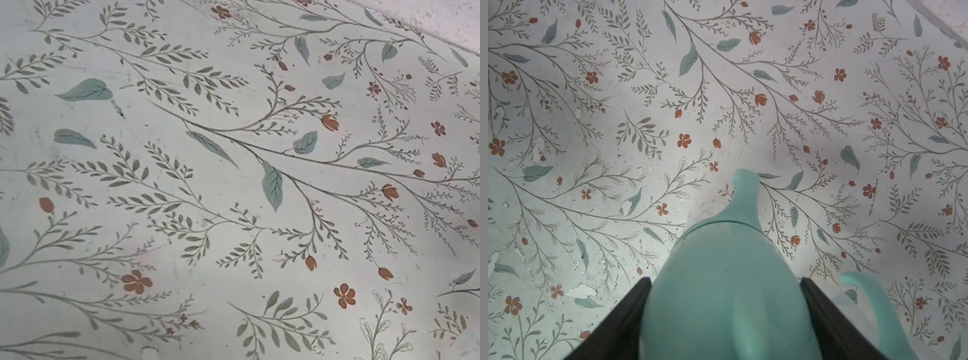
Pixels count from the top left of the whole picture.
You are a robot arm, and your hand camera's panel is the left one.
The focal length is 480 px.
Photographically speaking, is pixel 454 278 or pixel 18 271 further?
pixel 454 278

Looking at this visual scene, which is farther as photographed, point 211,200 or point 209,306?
point 211,200

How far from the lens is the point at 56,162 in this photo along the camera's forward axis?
32.4cm

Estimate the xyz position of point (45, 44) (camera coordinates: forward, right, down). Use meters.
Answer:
(0.376, -0.115, -0.076)

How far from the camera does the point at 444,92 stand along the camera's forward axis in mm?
459

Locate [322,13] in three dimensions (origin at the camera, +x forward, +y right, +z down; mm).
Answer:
(479, 81, -143)

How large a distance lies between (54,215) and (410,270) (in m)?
0.22

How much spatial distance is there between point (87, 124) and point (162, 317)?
5.04 inches

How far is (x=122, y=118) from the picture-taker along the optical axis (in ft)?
1.16

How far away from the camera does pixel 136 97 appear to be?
1.197 ft

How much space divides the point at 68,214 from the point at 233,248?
0.09m

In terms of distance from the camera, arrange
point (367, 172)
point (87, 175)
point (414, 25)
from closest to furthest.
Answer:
1. point (87, 175)
2. point (367, 172)
3. point (414, 25)

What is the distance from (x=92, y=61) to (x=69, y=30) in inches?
1.09

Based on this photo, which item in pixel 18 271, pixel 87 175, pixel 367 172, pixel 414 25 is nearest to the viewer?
pixel 18 271

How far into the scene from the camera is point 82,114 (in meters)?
0.35

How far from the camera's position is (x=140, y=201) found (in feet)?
1.04

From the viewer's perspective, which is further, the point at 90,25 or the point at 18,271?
the point at 90,25

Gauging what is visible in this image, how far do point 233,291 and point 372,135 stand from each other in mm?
183

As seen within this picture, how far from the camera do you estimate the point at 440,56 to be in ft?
1.62

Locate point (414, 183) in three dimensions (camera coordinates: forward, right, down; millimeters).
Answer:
(379, 140, 1)

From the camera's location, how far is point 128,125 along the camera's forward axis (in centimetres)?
35.0

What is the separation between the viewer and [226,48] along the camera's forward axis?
41.6cm

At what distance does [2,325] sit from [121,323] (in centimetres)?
5.0
